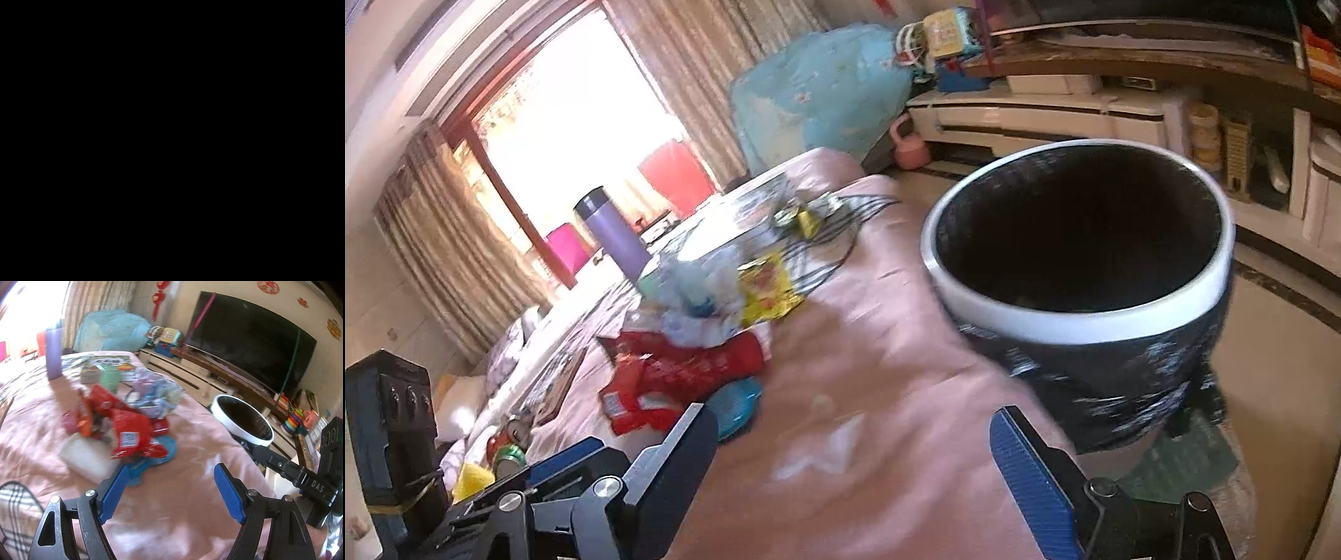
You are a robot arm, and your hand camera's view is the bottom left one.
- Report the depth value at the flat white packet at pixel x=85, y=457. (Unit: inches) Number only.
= 5.4
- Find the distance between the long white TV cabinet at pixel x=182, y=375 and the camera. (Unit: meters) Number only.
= 1.213
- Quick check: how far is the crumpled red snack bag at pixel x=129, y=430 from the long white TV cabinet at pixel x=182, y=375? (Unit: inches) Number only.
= 45.8
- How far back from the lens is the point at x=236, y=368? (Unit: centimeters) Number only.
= 106.5
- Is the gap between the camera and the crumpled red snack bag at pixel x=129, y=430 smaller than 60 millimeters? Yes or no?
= No
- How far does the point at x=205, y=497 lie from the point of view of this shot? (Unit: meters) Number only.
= 0.162
